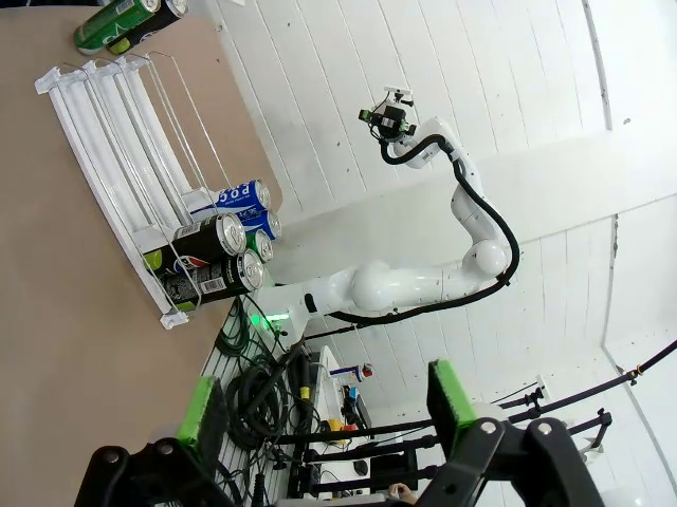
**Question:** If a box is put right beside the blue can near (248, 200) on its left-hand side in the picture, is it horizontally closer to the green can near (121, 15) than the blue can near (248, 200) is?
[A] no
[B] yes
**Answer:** [B] yes

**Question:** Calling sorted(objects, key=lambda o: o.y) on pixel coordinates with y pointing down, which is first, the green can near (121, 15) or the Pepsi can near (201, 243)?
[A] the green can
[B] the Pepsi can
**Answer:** [A] the green can

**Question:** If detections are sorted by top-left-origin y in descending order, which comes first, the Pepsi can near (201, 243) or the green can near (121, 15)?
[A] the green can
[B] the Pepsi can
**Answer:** [B] the Pepsi can

